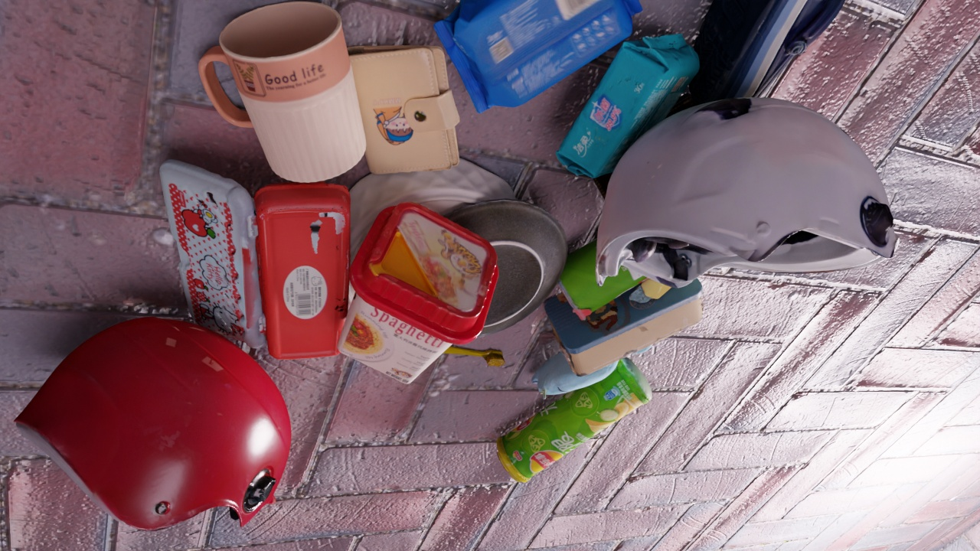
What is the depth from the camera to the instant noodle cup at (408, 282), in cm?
60.6
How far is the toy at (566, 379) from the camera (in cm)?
86.2
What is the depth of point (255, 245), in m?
0.578
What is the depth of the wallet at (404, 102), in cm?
57.7
